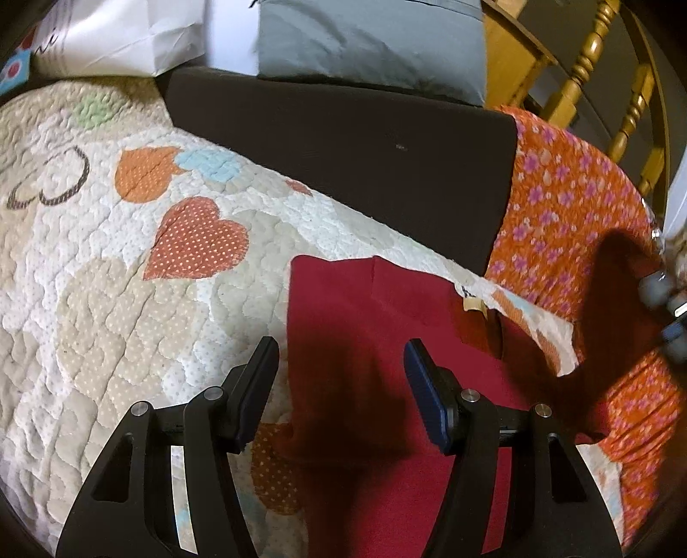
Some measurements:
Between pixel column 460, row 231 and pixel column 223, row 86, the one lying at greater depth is pixel column 460, row 231.
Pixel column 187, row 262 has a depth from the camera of eighteen centimetres.
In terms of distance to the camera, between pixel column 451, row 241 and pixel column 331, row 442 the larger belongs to pixel column 451, row 241.
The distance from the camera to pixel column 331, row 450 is fourteen centimetres.
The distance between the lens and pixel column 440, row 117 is twenty-nine centimetres.
